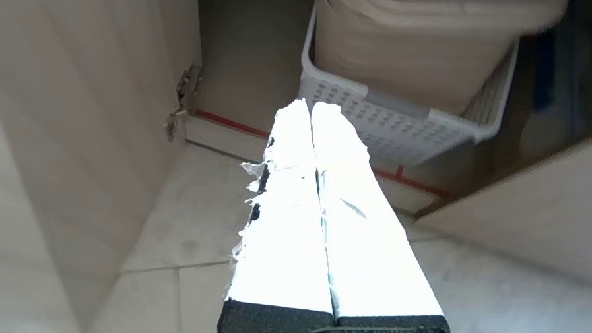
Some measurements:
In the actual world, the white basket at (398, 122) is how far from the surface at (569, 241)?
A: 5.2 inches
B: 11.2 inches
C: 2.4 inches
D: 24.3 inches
B
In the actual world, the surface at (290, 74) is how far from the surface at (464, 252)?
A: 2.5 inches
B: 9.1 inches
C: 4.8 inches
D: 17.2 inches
D
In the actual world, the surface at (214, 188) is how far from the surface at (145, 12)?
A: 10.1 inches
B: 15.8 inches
B
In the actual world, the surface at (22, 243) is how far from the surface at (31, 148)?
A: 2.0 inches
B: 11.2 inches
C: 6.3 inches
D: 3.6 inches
D
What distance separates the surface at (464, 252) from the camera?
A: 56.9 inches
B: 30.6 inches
B
